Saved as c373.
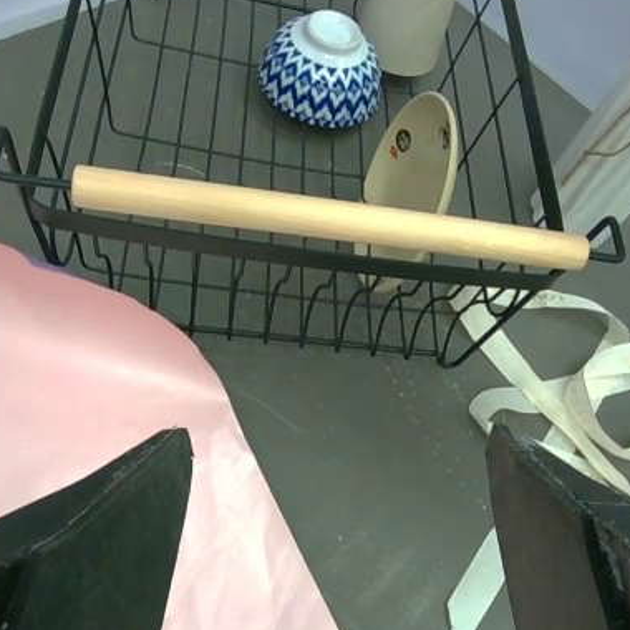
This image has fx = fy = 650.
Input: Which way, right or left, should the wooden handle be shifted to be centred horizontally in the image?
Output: right
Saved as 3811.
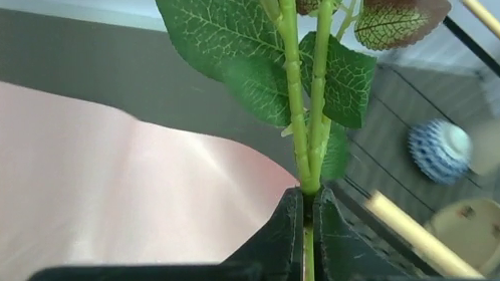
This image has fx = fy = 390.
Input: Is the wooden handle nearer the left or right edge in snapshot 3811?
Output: right
